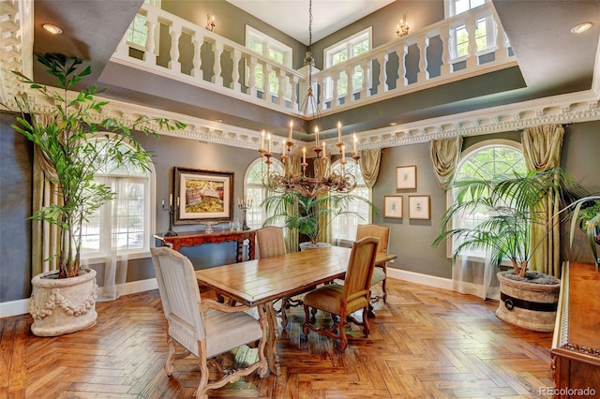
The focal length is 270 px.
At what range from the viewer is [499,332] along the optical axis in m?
2.96

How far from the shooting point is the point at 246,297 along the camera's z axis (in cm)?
196

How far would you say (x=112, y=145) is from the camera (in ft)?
12.6

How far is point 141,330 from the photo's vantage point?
2971mm

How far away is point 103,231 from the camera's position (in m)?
3.83

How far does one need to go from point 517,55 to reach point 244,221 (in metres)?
4.10

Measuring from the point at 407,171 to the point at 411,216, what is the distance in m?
0.81

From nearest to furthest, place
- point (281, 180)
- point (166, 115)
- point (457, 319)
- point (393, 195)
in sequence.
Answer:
point (281, 180)
point (457, 319)
point (166, 115)
point (393, 195)

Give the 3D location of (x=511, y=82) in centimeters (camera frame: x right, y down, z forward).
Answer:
(240, -132, 312)

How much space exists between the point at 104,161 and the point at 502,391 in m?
4.36

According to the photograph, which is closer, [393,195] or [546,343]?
[546,343]

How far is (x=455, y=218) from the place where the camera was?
442 centimetres

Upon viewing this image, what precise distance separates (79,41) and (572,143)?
5565 mm

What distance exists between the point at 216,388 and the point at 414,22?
6.33 meters

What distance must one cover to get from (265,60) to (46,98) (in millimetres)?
2954

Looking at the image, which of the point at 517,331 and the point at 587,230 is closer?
the point at 587,230

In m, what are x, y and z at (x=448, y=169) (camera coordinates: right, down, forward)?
(2.36, -0.47, 4.35)

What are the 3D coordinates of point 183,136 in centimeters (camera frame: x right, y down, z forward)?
(-193, -105, 455)

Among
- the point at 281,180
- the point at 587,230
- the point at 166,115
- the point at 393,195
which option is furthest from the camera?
the point at 393,195

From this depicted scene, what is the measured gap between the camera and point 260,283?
229 centimetres

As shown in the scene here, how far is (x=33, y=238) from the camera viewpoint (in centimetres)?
343

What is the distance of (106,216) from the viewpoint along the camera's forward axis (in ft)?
12.5
